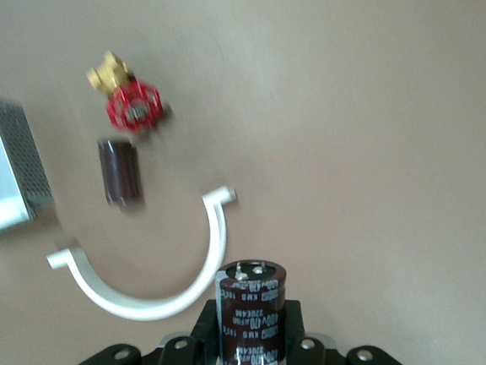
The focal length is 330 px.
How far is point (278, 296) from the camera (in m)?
0.137
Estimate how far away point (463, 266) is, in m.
0.306
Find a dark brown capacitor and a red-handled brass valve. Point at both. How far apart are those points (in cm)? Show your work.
Dark brown capacitor: at (251, 317), depth ≈ 13.1 cm
Red-handled brass valve: at (132, 108), depth ≈ 29.4 cm
Difference across the image ≈ 17.7 cm
Depth difference = 29.4 - 13.1 = 16.3 cm
Distance = √(difference across the image² + depth difference²) = √(17.7² + 16.3²) = 24.1 cm
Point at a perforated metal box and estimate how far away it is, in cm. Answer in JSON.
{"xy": [14, 169], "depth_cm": 31.1}
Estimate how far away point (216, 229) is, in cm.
30.7
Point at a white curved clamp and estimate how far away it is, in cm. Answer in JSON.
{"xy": [171, 306], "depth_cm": 31.7}
